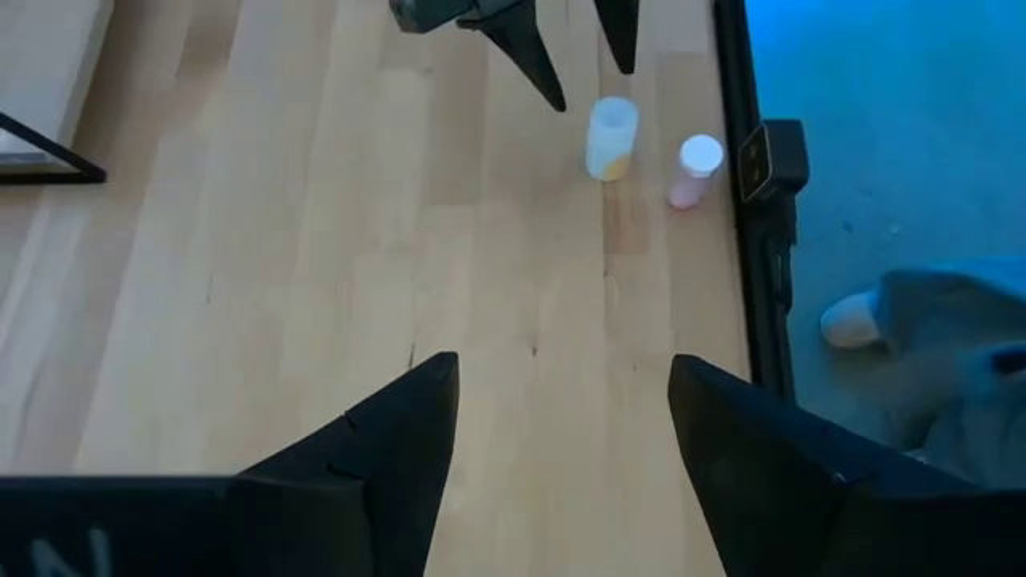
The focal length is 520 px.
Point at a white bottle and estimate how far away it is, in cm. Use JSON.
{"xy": [614, 111], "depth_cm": 34.6}
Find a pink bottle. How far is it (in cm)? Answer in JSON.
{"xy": [699, 149], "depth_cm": 33.2}
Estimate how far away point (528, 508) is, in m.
0.334
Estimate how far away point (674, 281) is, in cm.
37.1
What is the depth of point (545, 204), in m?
0.396
